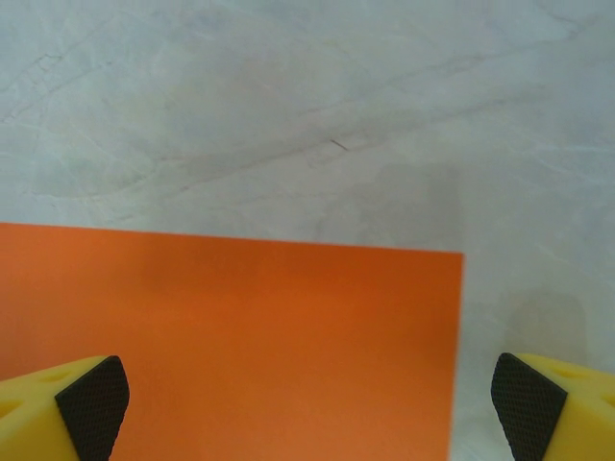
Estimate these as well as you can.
camera to the spot at pixel [78, 58] distance pls
(Unit: centimetres) Roughly is fine.

12

Order the spot at pixel [94, 362] and the spot at pixel [18, 111] by distance to the camera: which is closest?

spot at pixel [94, 362]

Depth reading at the spot at pixel [532, 70]? (Unit: centimetres) Roughly is fine.

9

Need depth of the spot at pixel [561, 57] from the camera. (Unit: centimetres) Roughly is fine.

9

